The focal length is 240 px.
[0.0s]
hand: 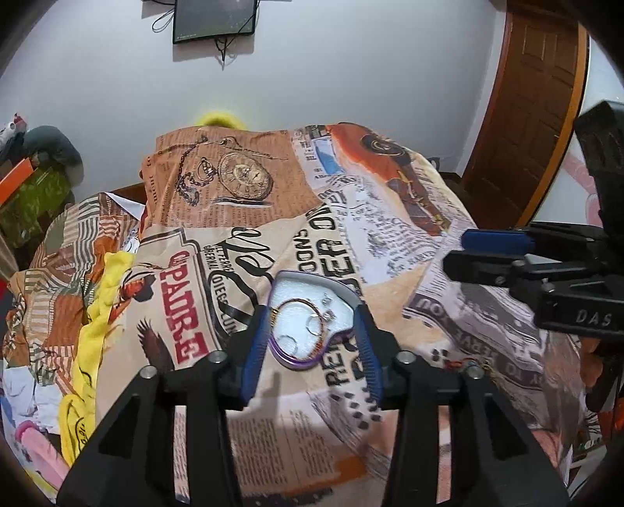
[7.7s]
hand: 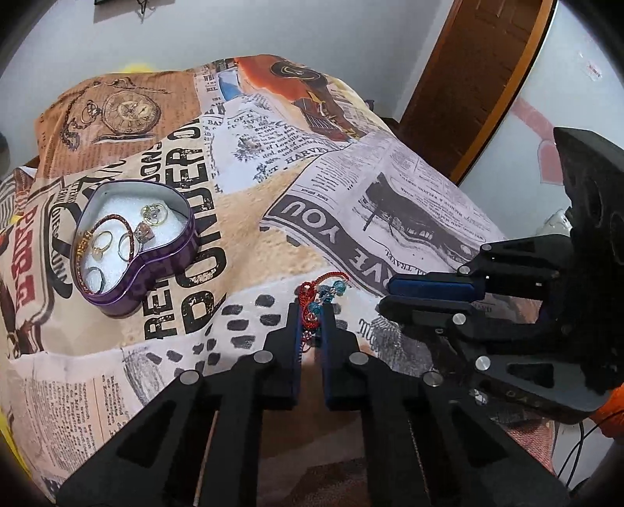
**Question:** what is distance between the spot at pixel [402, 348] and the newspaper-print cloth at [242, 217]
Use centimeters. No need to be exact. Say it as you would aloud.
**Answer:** Fourteen centimetres.

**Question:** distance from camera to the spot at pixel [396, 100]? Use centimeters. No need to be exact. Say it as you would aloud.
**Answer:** One hundred seventy-five centimetres.

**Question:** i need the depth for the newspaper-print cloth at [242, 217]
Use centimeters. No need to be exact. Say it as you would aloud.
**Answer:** Eighteen centimetres.

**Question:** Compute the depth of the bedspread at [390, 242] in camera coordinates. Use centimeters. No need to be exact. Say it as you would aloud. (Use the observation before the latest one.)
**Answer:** Thirty-four centimetres.

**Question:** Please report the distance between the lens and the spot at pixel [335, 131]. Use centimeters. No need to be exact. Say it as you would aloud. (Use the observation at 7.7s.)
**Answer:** Thirty-three centimetres.

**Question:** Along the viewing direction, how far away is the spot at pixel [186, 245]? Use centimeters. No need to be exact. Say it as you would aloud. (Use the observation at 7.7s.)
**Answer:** Fifteen centimetres.

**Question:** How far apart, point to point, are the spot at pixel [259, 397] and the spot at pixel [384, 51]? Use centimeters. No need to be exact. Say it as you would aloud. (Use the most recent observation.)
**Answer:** Two hundred one centimetres.

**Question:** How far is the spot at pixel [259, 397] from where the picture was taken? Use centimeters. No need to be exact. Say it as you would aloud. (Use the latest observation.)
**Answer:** Six centimetres.

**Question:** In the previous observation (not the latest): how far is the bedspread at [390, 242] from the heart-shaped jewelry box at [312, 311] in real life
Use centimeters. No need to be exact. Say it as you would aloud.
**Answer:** Seventeen centimetres.

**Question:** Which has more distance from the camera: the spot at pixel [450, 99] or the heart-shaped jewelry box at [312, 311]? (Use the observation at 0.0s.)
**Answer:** The spot at pixel [450, 99].

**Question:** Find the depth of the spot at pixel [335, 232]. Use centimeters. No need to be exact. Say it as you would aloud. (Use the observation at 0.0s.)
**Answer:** Thirty-five centimetres.

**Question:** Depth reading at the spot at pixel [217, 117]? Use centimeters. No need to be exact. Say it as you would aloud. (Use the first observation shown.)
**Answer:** One hundred six centimetres.

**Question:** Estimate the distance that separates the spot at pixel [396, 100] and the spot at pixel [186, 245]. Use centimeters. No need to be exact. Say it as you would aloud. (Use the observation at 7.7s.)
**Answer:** Two hundred twenty-six centimetres.

